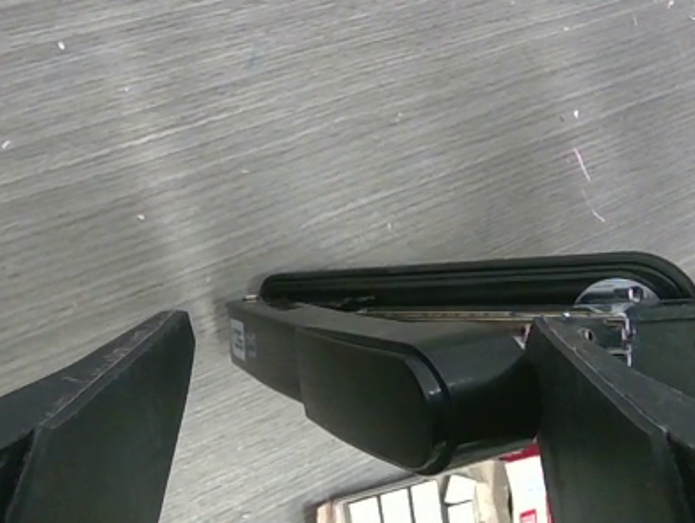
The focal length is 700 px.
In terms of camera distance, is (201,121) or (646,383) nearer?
(646,383)

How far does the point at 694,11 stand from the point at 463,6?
0.451 ft

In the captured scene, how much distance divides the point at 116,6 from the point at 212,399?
15.8 cm

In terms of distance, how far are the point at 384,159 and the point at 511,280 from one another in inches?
4.02

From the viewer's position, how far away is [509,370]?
5.30 inches

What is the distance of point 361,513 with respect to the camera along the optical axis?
0.945 ft

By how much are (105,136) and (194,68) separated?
0.044 m

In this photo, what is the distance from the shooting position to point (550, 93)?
1.081ft

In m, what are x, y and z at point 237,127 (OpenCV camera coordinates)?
(-0.044, -0.054, 0.283)

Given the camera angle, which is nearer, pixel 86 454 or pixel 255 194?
pixel 86 454

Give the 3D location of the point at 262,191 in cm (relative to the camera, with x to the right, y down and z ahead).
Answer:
(-3.5, -2.9, 28.5)

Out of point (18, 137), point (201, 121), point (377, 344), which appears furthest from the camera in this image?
point (201, 121)

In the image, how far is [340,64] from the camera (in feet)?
0.974

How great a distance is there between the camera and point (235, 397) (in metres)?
0.280

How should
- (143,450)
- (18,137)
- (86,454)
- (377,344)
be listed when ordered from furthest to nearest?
1. (18,137)
2. (377,344)
3. (143,450)
4. (86,454)

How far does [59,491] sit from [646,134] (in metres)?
0.334

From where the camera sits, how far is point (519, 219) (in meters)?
0.323

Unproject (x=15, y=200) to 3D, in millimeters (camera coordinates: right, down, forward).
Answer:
(-122, -23, 257)

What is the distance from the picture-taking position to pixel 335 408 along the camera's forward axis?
167 mm

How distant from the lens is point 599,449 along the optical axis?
0.328ft

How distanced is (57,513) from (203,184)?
0.203 meters

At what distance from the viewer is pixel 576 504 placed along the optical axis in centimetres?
11.0

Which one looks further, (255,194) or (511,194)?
(511,194)
